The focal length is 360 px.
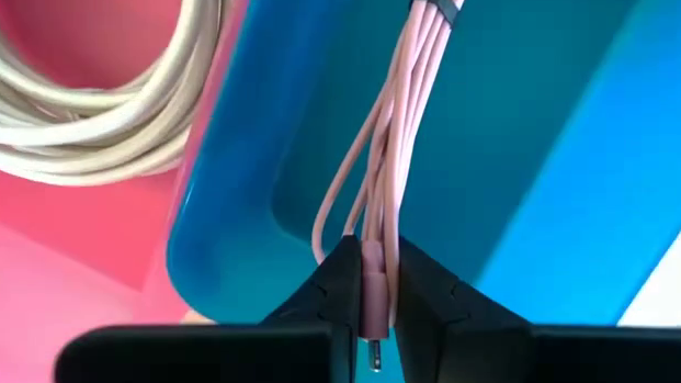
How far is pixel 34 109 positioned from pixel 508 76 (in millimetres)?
188

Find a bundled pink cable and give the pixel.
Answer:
(400, 138)

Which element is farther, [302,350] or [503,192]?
[503,192]

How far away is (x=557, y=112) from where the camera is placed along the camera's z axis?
0.476 feet

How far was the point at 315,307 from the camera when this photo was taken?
0.063m

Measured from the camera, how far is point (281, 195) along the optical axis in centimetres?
16.7

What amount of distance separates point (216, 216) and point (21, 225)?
14.8 cm

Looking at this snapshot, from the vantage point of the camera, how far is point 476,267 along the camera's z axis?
160 mm

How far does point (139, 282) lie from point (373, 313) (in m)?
0.161

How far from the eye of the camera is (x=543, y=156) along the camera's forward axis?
149mm

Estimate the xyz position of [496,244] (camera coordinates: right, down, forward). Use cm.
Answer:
(6.9, 2.3, 15.7)

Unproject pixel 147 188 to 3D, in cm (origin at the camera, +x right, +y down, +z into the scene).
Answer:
(-9.9, -0.2, 18.2)

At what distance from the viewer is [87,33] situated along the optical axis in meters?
0.171

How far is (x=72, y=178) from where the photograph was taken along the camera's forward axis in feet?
0.448

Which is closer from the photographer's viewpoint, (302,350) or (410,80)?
(302,350)

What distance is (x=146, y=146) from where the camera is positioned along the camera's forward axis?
0.434 feet

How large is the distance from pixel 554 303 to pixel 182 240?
0.147m

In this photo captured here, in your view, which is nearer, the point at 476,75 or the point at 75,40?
the point at 476,75
